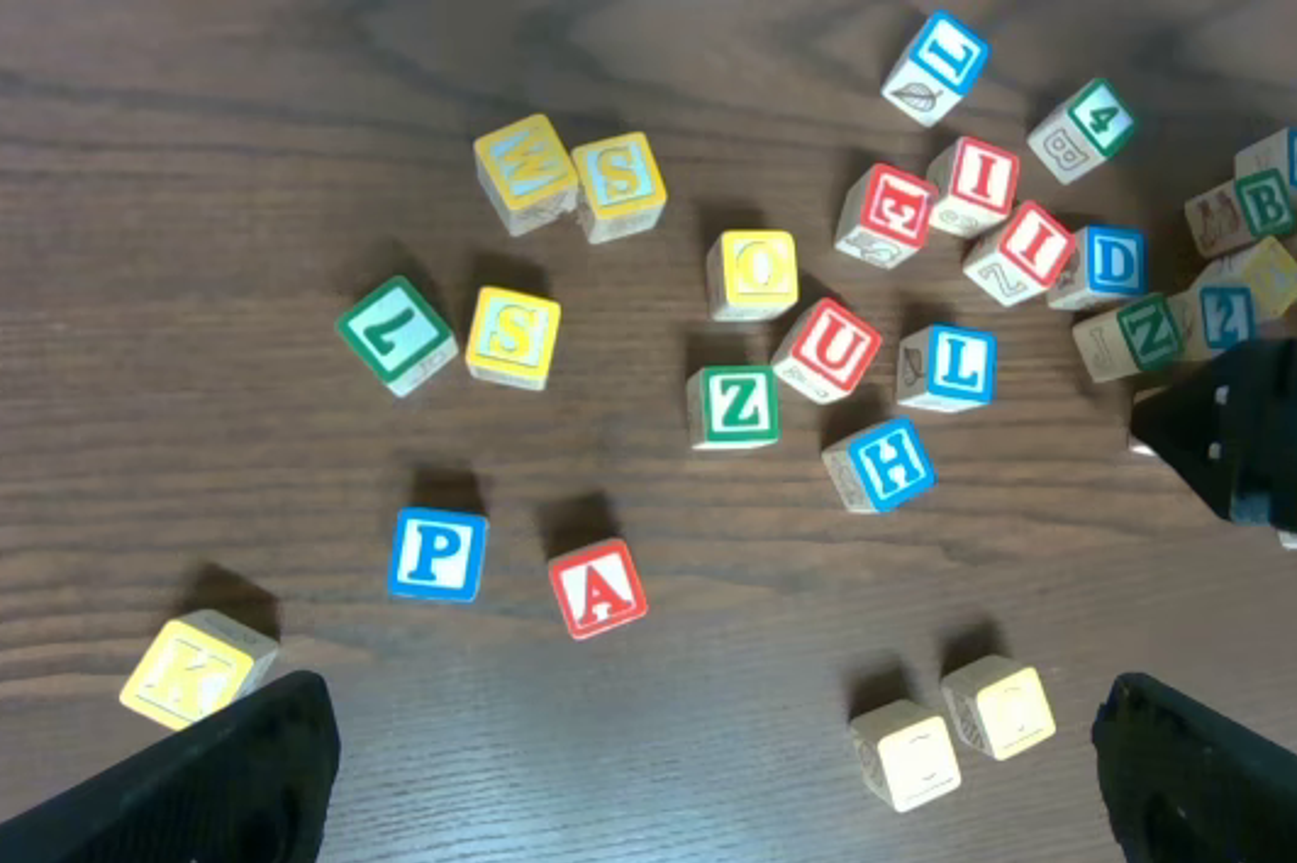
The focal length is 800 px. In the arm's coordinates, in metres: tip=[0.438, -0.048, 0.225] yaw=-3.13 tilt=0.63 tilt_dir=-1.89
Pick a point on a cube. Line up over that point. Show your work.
Cube: at (393, 330)
Where the gripper would land: (577, 602)
Error right in the picture: about -0.069 m
Error up in the picture: about 0.096 m
Picture right, in the arm's axes = (cos(yaw), sin(yaw)) = (cos(-3.13), sin(-3.13)) = (-1.000, -0.012)
Picture up, in the arm's axes = (-sin(yaw), cos(yaw)) = (0.012, -1.000)
Move = error right * picture right + error up * picture up = -0.069 * (-1.000, -0.012) + 0.096 * (0.012, -1.000) = (0.070, -0.095) m
Goal = tip + move = (0.438, -0.048) + (0.070, -0.095) = (0.508, -0.143) m
Distance to move = sqrt(0.070^2 + (-0.095)^2) = 0.118 m
Lined up before moving (within 0.02 m)? 0.118 >= 0.02, so no
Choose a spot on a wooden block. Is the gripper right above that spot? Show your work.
Wooden block: at (527, 179)
Where the gripper would land: (577, 602)
Error right in the picture: about -0.025 m
Error up in the picture: about 0.157 m
Picture right, in the arm's axes = (cos(yaw), sin(yaw)) = (cos(-3.13), sin(-3.13)) = (-1.000, -0.012)
Picture up, in the arm's axes = (-sin(yaw), cos(yaw)) = (0.012, -1.000)
Move = error right * picture right + error up * picture up = -0.025 * (-1.000, -0.012) + 0.157 * (0.012, -1.000) = (0.027, -0.157) m
Goal = tip + move = (0.438, -0.048) + (0.027, -0.157) = (0.465, -0.205) m
Distance to move = sqrt(0.027^2 + (-0.157)^2) = 0.159 m
Lined up (within 0.02 m)? 0.159 >= 0.02, so no
